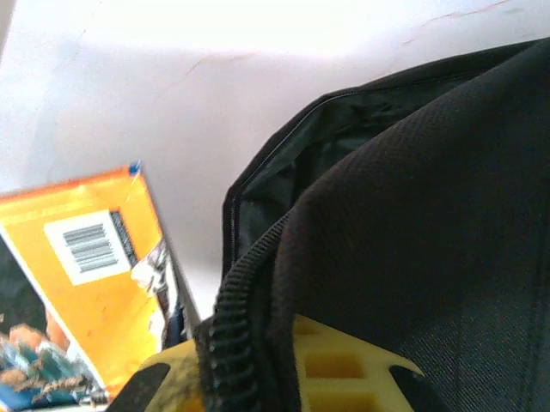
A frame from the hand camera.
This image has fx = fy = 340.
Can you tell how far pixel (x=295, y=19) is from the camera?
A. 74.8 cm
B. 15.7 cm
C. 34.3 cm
C. 34.3 cm
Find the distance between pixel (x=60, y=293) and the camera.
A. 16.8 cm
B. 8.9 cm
A. 16.8 cm
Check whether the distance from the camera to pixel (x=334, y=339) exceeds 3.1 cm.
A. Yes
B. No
A. Yes
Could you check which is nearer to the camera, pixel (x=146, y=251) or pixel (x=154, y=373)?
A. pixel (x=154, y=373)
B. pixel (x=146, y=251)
A. pixel (x=154, y=373)
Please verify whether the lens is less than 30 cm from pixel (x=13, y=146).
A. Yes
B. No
B. No
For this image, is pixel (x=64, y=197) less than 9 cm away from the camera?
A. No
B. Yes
A. No
